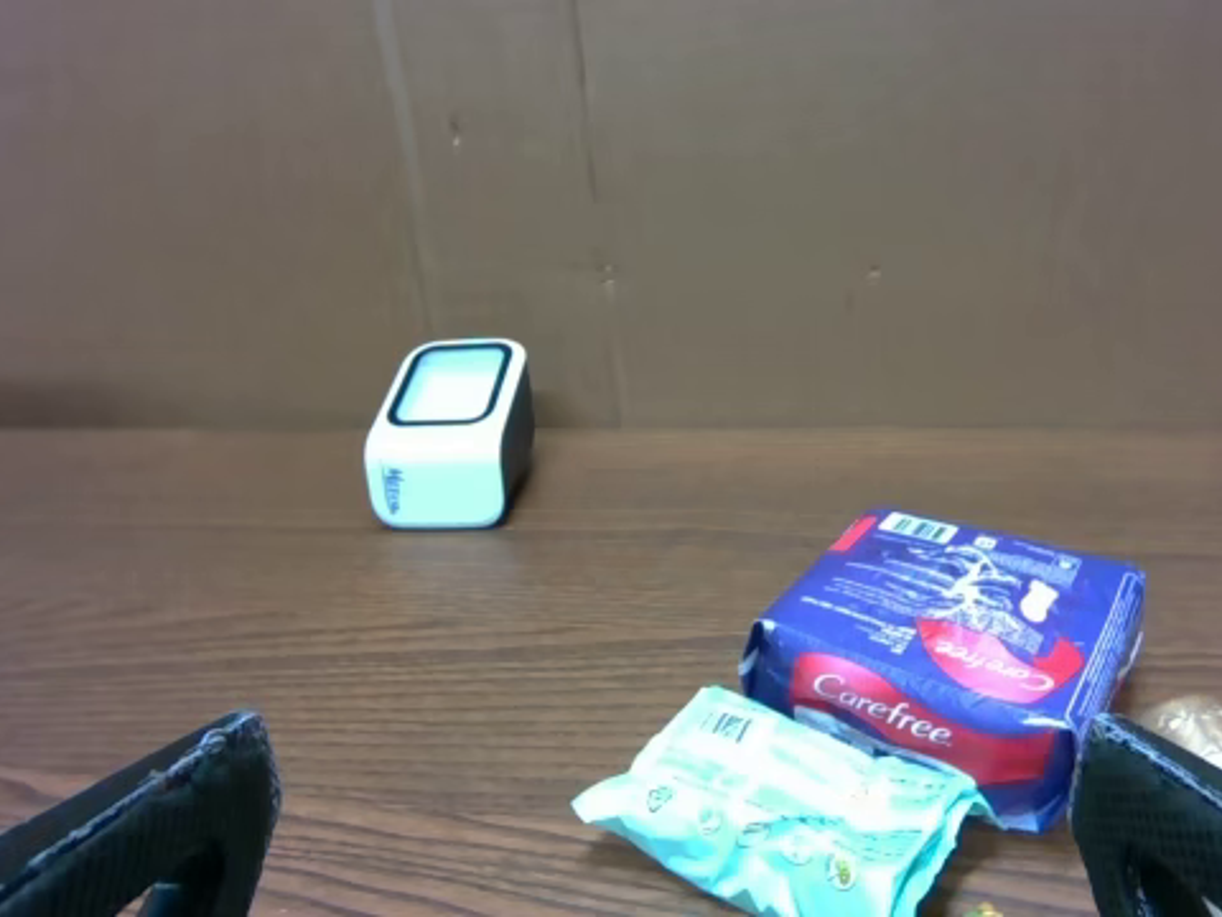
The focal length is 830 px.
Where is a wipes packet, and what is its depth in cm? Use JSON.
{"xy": [805, 826], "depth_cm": 27.1}
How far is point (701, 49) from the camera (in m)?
0.534
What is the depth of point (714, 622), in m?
0.419
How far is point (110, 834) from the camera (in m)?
0.068
